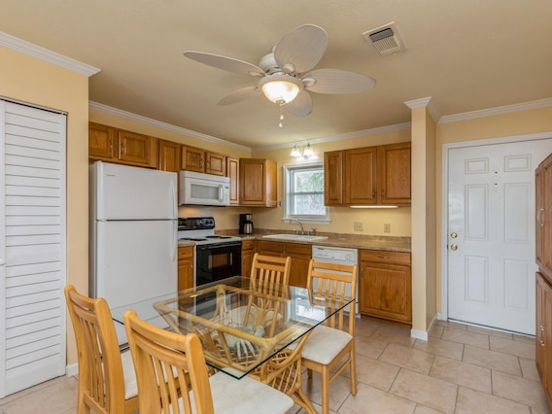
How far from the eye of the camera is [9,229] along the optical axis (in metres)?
2.07

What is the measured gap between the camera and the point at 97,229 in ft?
8.32

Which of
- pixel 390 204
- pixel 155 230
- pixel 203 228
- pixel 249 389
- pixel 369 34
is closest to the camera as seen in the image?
pixel 249 389

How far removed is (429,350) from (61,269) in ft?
10.6

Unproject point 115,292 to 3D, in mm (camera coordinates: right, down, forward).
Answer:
(-1391, 737, 2588)

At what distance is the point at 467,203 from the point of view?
3.36 m

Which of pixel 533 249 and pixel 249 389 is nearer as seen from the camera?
pixel 249 389

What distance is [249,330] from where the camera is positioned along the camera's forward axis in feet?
5.27

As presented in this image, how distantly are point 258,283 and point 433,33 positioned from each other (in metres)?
2.22

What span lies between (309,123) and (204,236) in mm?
2133

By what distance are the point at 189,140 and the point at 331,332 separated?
10.8 ft

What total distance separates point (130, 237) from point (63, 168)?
778 mm

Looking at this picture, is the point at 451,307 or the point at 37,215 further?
the point at 451,307

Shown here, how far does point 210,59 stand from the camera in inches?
62.9

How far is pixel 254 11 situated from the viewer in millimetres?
1663

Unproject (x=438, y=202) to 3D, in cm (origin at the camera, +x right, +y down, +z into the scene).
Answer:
(195, -5, 349)

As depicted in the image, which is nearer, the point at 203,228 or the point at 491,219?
the point at 491,219

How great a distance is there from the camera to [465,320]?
336 cm

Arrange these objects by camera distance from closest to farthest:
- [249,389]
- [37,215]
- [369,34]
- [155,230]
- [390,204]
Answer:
[249,389] < [369,34] < [37,215] < [155,230] < [390,204]

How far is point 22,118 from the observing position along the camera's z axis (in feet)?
6.95

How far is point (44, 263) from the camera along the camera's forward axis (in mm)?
2213

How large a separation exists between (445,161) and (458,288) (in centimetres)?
149

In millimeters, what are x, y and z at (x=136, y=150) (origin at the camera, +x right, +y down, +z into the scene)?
(-1478, -604, 3168)
